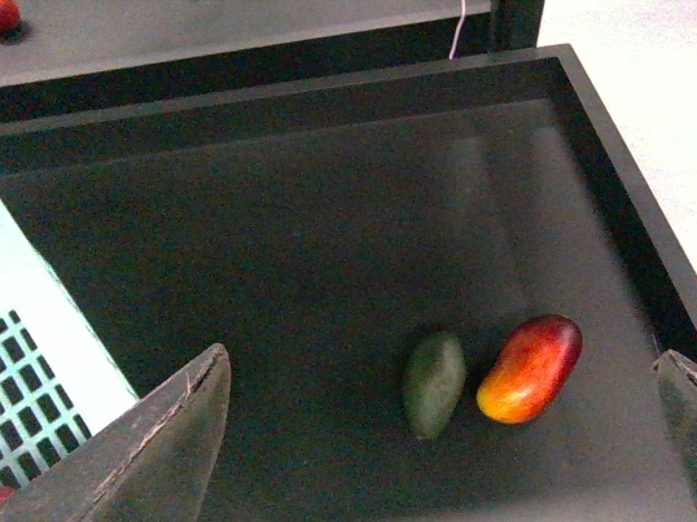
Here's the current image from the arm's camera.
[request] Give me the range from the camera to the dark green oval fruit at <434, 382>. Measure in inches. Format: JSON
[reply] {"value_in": 17.2}
